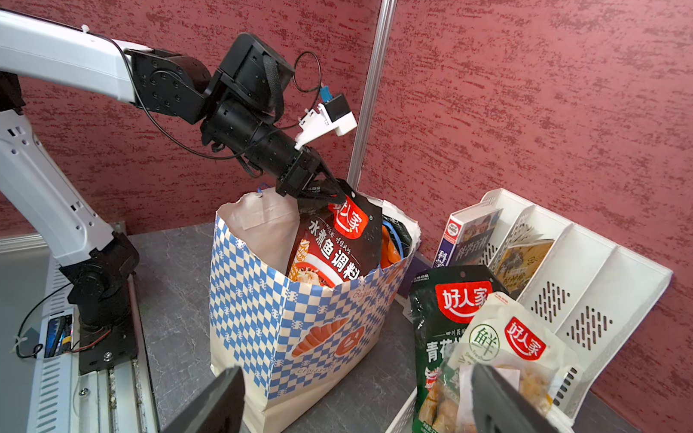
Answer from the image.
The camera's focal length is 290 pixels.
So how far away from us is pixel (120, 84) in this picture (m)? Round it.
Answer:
0.33 meters.
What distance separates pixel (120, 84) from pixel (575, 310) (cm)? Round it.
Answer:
86 centimeters.
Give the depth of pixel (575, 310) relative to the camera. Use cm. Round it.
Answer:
61 centimeters.
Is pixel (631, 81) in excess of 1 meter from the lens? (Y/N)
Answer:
N.
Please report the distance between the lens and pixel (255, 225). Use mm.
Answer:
450 millimeters.
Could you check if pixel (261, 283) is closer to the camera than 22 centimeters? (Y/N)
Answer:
N.
